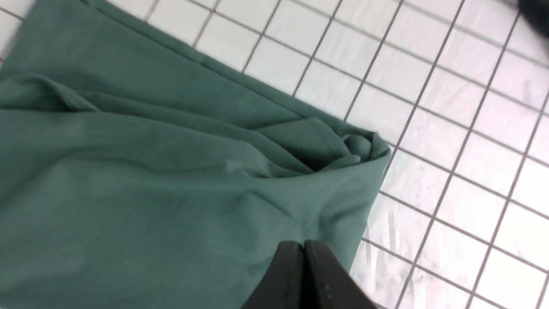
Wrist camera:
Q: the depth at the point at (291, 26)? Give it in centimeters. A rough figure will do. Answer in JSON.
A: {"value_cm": 39}
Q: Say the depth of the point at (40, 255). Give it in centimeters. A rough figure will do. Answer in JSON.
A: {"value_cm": 29}
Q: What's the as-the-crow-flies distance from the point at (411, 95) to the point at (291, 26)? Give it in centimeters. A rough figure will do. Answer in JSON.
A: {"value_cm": 12}
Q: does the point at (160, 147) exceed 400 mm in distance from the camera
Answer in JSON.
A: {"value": false}
